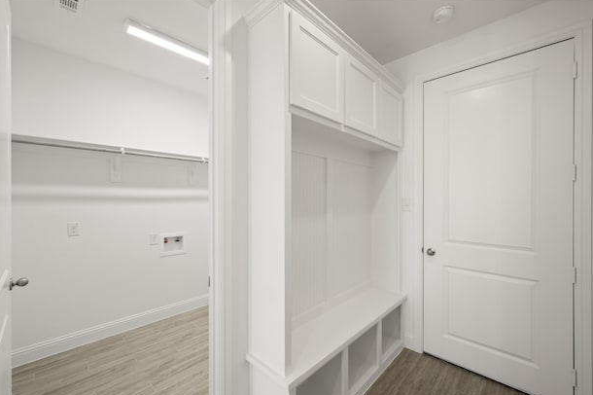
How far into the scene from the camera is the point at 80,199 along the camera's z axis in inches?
96.3

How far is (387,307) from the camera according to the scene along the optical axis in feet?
6.53

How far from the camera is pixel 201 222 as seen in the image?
3323 mm

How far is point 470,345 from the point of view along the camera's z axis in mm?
1959

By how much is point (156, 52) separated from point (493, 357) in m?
3.76

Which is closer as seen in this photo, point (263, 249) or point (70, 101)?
point (263, 249)

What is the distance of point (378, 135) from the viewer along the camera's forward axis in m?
1.95

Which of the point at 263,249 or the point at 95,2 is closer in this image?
the point at 263,249

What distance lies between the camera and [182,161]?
313 centimetres

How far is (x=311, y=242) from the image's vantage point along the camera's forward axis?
1.83 metres

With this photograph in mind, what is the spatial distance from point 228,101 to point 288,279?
3.20 feet

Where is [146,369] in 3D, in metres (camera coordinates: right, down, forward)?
(-1.20, 1.38, 2.07)

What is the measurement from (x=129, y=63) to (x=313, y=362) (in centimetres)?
305

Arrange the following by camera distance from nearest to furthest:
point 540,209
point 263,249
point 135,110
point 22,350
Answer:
point 263,249 < point 540,209 < point 22,350 < point 135,110

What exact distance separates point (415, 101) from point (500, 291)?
164 centimetres

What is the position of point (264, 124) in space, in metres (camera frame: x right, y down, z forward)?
(-0.16, -0.38, 1.36)

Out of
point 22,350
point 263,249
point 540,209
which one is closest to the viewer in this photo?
point 263,249

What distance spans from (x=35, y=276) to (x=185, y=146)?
6.08 ft

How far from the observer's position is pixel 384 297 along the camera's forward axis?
220 centimetres

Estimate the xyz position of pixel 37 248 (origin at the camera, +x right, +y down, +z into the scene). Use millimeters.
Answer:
(-2216, 439, 2246)

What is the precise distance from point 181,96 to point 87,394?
116 inches

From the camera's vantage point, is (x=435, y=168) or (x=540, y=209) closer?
(x=540, y=209)

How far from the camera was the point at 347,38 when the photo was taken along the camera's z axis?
1.60 meters
